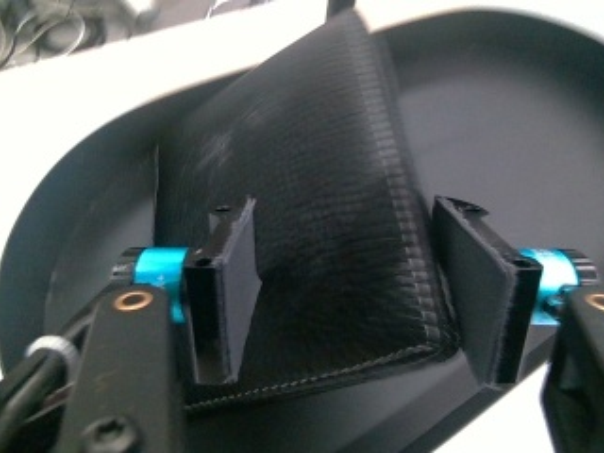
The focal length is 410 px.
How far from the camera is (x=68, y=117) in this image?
19.7cm

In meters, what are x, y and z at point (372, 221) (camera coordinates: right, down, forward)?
(0.019, -0.001, 0.107)

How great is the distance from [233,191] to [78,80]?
131 mm

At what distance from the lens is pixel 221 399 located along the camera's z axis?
10.6 centimetres

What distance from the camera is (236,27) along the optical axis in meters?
0.252

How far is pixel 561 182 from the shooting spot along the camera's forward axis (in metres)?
0.195

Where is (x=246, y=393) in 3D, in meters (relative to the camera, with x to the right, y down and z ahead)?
(-0.014, 0.043, 0.104)

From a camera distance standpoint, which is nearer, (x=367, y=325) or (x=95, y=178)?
(x=367, y=325)

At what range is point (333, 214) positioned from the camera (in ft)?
0.378

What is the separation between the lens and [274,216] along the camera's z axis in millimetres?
130

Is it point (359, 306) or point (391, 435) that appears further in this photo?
point (391, 435)

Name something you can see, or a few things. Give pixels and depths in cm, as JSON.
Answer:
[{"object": "tray", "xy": [569, 142], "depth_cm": 21.0}]

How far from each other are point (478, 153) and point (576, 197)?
0.161 feet

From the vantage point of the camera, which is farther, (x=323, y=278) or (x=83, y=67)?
(x=83, y=67)

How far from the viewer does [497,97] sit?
223mm

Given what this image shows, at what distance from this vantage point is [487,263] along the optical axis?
8.0cm

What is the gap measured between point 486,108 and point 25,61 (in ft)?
4.389
